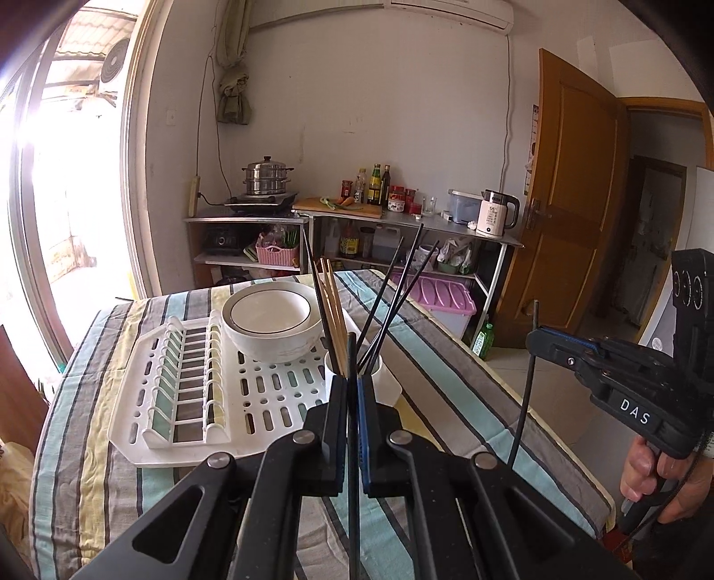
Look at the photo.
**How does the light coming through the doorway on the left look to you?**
Very bright and overexposed.

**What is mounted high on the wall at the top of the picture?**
It is a white air conditioner unit.

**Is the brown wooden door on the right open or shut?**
The brown wooden door is open.

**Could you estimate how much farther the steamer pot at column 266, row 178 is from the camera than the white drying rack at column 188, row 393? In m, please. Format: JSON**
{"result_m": 1.003}

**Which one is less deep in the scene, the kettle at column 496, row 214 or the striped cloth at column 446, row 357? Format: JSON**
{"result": "striped cloth"}

